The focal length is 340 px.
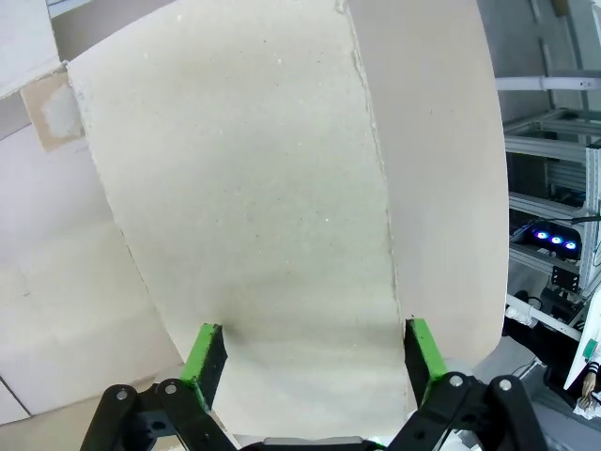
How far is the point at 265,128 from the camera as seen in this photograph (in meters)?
0.115

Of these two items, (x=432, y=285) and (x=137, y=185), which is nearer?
(x=137, y=185)

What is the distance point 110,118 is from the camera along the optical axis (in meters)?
0.118

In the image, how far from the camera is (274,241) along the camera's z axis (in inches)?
5.25

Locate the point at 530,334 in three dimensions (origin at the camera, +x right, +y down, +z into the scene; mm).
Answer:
(1301, 577, 1562)

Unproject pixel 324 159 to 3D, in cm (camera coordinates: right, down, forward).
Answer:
(0.8, -2.6, 11.7)

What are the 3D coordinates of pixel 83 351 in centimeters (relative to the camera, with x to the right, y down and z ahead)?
(-19.5, 10.6, 24.7)

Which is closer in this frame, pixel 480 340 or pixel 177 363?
pixel 177 363

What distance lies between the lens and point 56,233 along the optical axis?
21.9 cm

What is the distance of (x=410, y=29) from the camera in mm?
288

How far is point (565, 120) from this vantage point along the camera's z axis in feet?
4.217

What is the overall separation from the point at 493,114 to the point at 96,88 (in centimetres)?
41.5

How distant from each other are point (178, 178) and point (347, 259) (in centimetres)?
7.4

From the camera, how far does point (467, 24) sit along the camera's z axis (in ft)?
1.021

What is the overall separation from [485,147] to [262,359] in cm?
35.8

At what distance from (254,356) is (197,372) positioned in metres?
0.049

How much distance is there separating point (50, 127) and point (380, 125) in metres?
0.269

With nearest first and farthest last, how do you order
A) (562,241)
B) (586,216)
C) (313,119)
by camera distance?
(313,119)
(586,216)
(562,241)

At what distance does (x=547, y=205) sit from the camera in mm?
1149

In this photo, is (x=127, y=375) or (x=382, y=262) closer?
(x=382, y=262)

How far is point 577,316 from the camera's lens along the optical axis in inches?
47.91

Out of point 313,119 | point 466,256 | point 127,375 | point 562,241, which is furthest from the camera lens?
point 562,241

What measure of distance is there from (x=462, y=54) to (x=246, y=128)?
33.2cm
